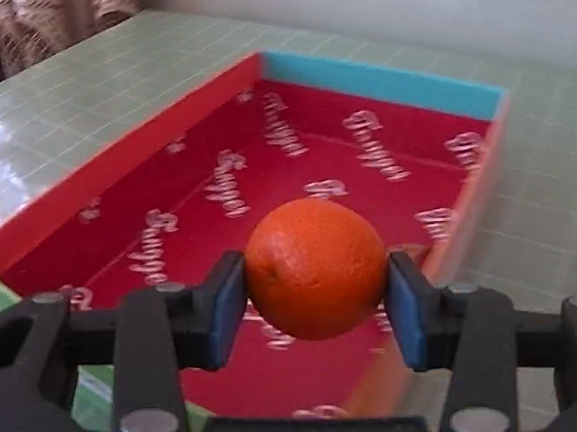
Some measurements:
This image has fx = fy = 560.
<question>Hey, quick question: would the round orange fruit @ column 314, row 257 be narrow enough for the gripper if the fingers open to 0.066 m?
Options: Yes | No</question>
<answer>Yes</answer>
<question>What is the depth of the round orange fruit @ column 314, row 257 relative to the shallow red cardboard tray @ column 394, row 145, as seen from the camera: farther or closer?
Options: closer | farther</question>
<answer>closer</answer>
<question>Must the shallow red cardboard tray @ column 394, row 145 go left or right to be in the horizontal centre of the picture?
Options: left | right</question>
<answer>left</answer>
